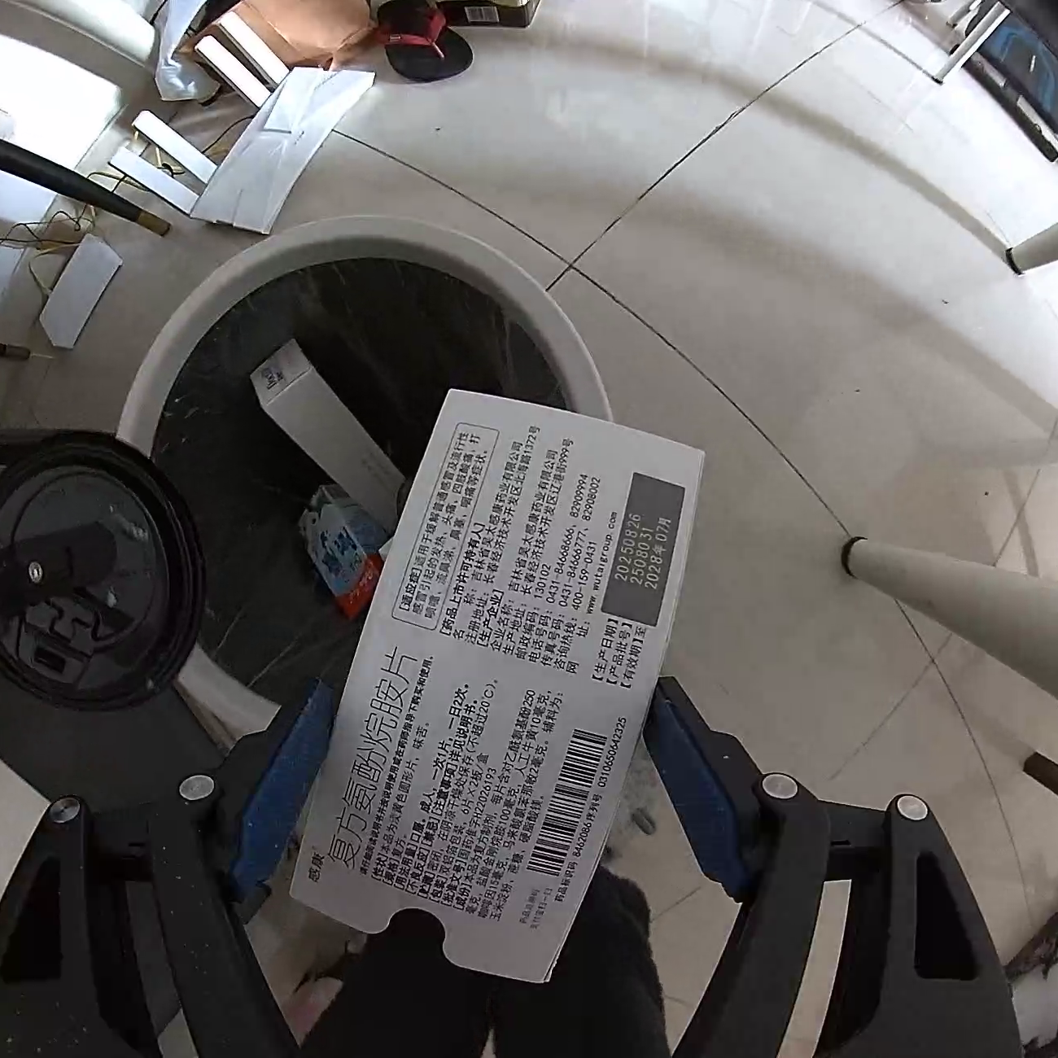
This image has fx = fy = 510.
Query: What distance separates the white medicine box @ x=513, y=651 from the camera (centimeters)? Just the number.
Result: 10.7
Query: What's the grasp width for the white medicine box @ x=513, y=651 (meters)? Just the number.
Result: 0.067
